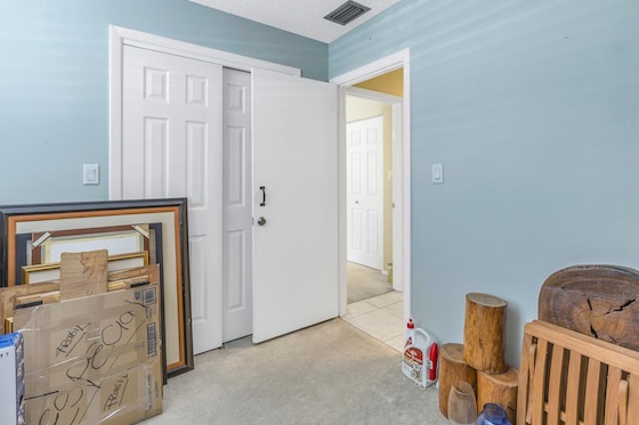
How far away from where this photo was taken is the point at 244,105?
8.21ft

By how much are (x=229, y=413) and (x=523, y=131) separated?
2107 mm

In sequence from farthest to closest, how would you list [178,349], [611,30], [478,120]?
[178,349] > [478,120] > [611,30]

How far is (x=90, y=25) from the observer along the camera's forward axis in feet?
6.28

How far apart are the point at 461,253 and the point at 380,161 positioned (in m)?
2.44

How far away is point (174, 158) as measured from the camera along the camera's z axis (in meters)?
2.20

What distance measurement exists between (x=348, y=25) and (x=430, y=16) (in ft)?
2.43

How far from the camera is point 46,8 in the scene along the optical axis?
1.80m

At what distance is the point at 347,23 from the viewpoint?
2.44 metres

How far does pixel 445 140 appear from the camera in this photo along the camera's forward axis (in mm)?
1952

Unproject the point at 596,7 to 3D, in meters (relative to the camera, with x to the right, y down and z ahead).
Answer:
(1.20, -0.89, 1.32)

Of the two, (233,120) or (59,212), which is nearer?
(59,212)

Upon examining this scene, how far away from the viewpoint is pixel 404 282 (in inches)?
91.0

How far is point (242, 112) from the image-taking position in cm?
250

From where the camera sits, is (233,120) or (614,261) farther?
(233,120)

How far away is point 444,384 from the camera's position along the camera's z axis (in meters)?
1.73

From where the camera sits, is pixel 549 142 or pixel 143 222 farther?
pixel 143 222

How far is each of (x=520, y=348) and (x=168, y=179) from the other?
231 cm

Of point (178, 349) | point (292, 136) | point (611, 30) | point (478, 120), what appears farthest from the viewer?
point (292, 136)

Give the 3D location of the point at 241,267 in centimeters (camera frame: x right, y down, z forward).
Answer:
(-60, 42, 257)

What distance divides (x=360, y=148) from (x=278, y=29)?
7.26 feet

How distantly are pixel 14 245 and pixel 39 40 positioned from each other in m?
1.11

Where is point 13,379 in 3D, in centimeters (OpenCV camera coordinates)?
(-123, 67, 138)
